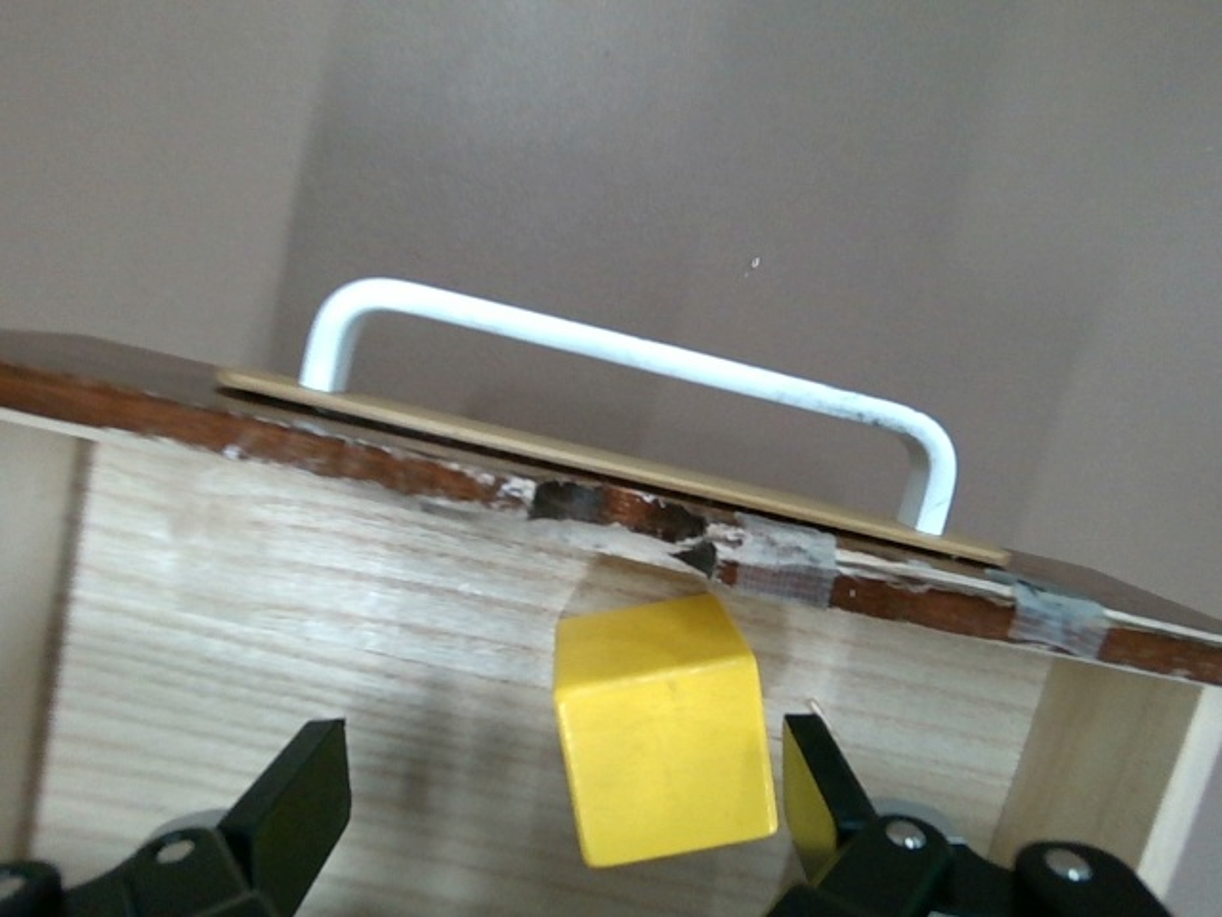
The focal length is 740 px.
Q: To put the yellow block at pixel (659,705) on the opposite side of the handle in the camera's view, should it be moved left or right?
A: left
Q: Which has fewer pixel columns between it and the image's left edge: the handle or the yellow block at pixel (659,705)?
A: the handle
